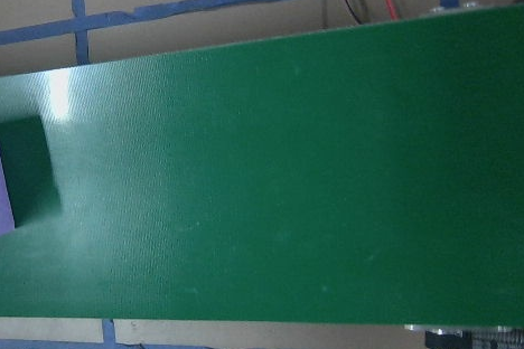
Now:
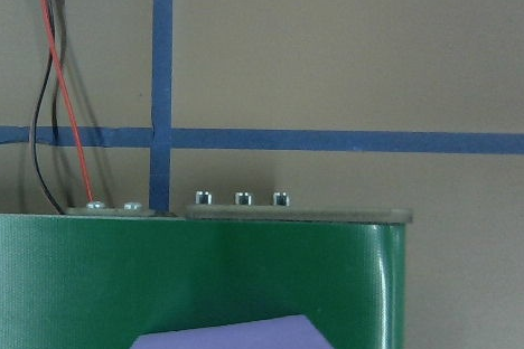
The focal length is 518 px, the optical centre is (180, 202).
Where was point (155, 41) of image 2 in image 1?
out of view
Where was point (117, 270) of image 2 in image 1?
[471, 51]
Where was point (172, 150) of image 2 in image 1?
out of view
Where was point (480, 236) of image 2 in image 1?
out of view
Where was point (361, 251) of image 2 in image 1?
out of view
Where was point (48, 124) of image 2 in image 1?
out of view
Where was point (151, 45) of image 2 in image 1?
out of view
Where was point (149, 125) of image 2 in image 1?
out of view
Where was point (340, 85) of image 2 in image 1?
out of view
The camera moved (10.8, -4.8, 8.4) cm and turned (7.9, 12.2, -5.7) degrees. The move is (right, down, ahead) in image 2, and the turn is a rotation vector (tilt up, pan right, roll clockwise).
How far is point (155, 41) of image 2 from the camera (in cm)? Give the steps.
Match in image 1: out of view, so can't triangulate
Depth ≈ 25.9 cm
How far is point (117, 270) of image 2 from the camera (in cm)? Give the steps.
Match in image 1: (471, 51)
Lens distortion: small
With the camera's turn undone = (471, 51) rotated by (-7.9, -12.2, 5.7) degrees = (343, 157)
Disparity in x = 343 - 117 = 226 px
Pixels from centre = 343 - 180 = 163 px
Depth = (focal length * move right - pixels from centre * move ahead) / disparity = (518 * 10.8 - 163 * 8.4) / 226 = (5594.4 - 1369.2) / 226 = 4225.2 / 226 = 18.7 cm
